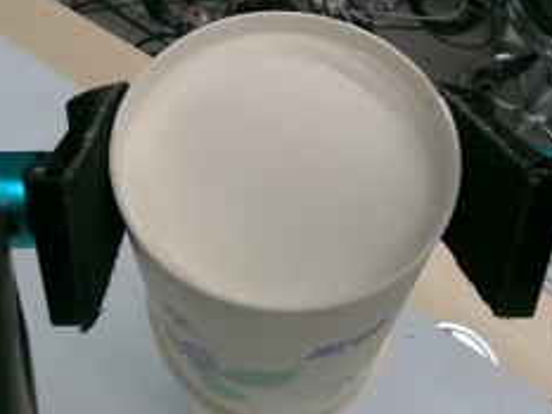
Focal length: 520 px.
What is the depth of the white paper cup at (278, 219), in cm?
8.5
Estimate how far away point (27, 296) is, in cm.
30.9
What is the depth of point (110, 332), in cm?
29.9
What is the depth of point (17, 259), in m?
0.323
